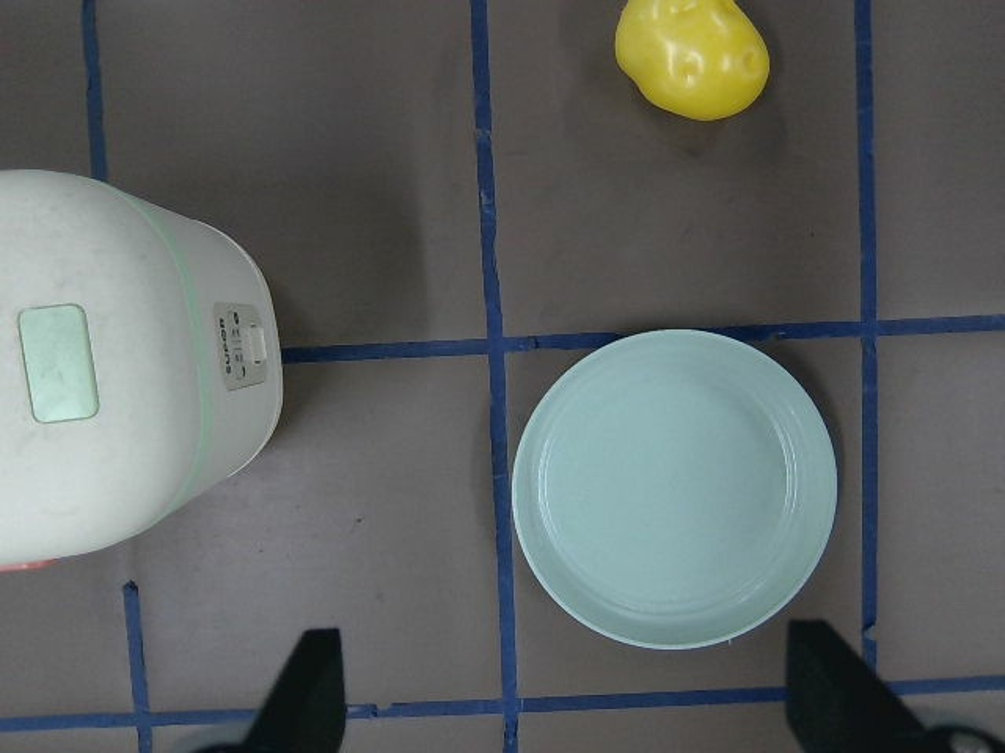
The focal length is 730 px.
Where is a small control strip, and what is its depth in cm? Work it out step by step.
Position in the image: (241, 350)
Edges: (237, 304), (249, 387)
Span in the image = √((249 − 237)² + (387 − 304)²) = 84 px
True span ≈ 4.2 cm
Depth = focal length × true span ÷ span in the image = 730 × 4.2 ÷ 84 = 36.5 cm
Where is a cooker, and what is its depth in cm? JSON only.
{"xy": [110, 394], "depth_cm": 28.8}
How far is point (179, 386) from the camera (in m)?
0.30
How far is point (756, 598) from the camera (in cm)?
46.3
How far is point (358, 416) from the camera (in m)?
0.47
